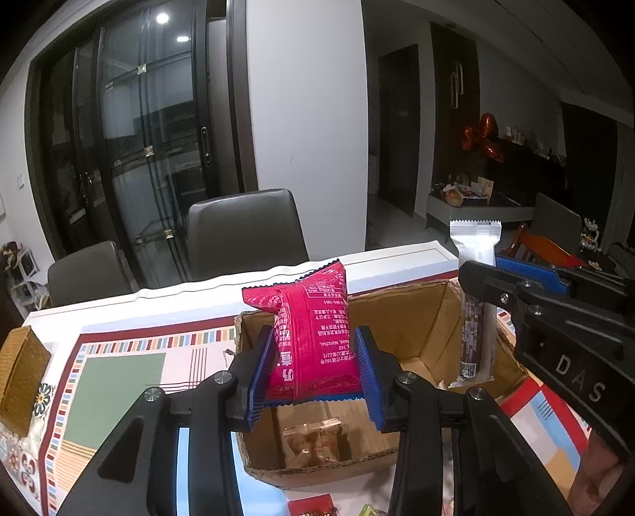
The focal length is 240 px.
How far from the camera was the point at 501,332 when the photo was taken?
174mm

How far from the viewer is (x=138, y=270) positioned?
1307 millimetres

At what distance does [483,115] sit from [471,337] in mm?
2958

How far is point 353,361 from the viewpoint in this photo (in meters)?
0.100

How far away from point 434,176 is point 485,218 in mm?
694

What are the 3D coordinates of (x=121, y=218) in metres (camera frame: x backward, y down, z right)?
(-1.127, -0.320, -1.189)

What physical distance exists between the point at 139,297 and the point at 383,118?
3.402m

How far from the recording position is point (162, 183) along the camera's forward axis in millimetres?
1105

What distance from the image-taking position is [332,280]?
0.120 m

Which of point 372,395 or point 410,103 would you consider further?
point 410,103

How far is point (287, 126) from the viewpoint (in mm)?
1020

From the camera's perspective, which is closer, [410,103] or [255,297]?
[255,297]

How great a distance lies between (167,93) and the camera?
0.843m

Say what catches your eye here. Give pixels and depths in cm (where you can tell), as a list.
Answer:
- pink snack packet [314,330]: 9.8 cm
- open cardboard box [401,314]: 25.9 cm
- woven brown box [20,365]
- clear wrapped snack [314,437]
- colourful patterned mat [119,381]: 28.8 cm
- bar [476,318]: 11.5 cm

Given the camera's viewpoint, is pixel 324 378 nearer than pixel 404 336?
Yes

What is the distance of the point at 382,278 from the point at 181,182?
3.895 feet

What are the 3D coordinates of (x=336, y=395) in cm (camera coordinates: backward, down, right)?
(-9.8, 5.6, 1.0)

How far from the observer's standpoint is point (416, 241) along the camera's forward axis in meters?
2.182
